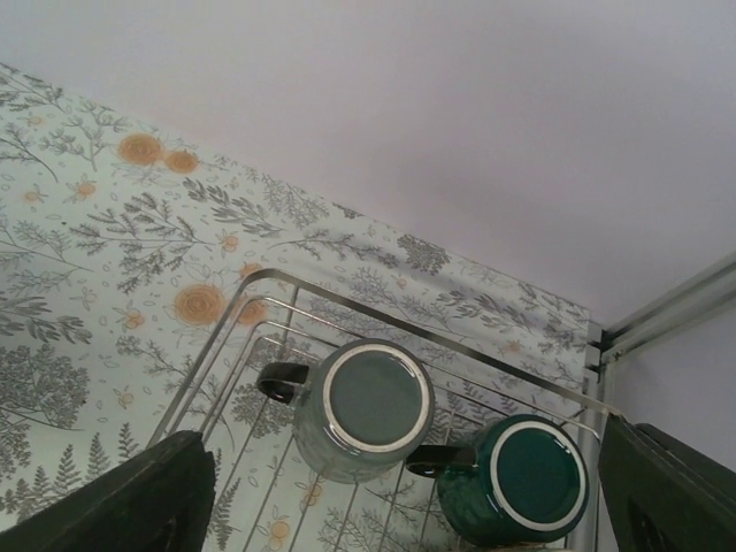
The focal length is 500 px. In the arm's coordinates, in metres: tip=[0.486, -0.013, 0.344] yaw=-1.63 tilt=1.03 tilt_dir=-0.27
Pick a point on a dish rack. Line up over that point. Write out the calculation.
Dish rack: pixel (282, 511)
Going straight down, the gripper lands at: (280, 546)
Error right in the picture ~ -0.001 m
Error up in the picture ~ 0.025 m
Picture right, in the arm's axes = (cos(yaw), sin(yaw)) = (cos(-1.63), sin(-1.63)) = (-0.059, -0.998)
Picture up, in the arm's axes = (-sin(yaw), cos(yaw)) = (0.998, -0.059)
Move = error right * picture right + error up * picture up = -0.001 * (-0.059, -0.998) + 0.025 * (0.998, -0.059) = (0.025, 0.000) m
Goal = tip + move = (0.486, -0.013) + (0.025, 0.000) = (0.511, -0.013) m
Length of the move = sqrt(0.025**2 + 0.000**2) = 0.025 m
Lined up before moving (within 0.02 m)? 0.025 >= 0.02, so no
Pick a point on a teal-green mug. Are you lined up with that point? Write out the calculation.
Teal-green mug: pixel (512, 477)
Going straight down, the gripper lands at: (280, 546)
Error right in the picture ~ 0.135 m
Error up in the picture ~ 0.039 m
Picture right, in the arm's axes = (cos(yaw), sin(yaw)) = (cos(-1.63), sin(-1.63)) = (-0.059, -0.998)
Picture up, in the arm's axes = (-sin(yaw), cos(yaw)) = (0.998, -0.059)
Move = error right * picture right + error up * picture up = 0.135 * (-0.059, -0.998) + 0.039 * (0.998, -0.059) = (0.031, -0.137) m
Goal = tip + move = (0.486, -0.013) + (0.031, -0.137) = (0.517, -0.150) m
Length of the move = sqrt(0.031**2 + (-0.137)**2) = 0.140 m
Lined up (within 0.02 m)? 0.140 >= 0.02, so no
